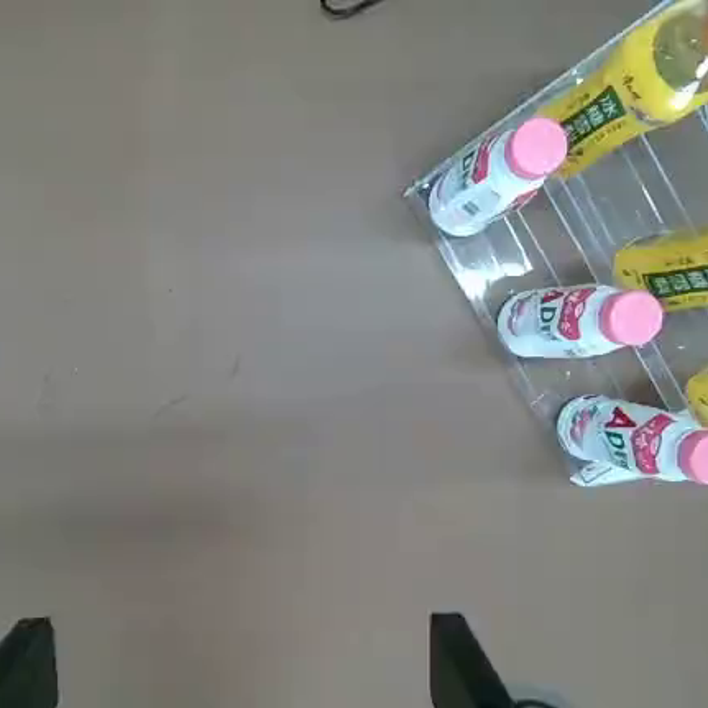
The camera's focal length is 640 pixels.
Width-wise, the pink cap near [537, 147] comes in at 1.7 inches.
